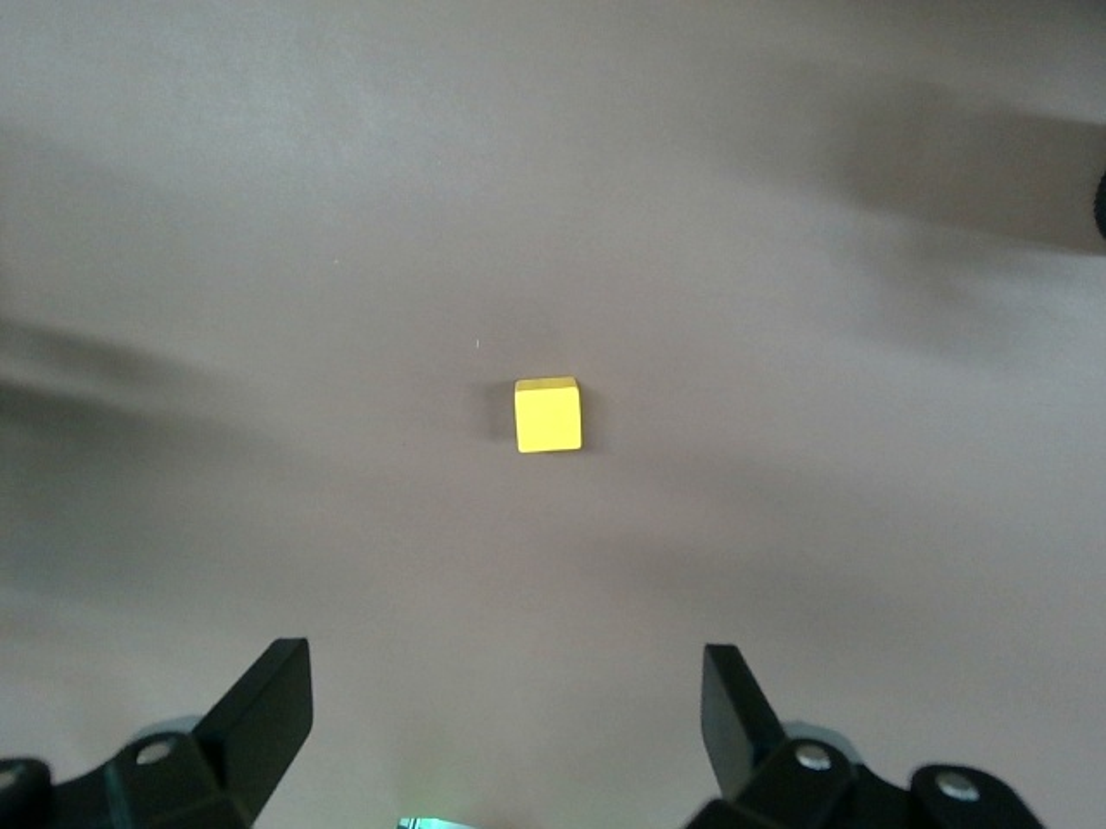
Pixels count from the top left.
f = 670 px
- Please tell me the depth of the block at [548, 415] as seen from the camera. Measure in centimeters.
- The depth is 52 centimeters.
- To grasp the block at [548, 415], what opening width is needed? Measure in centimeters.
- That'd be about 5 centimeters.
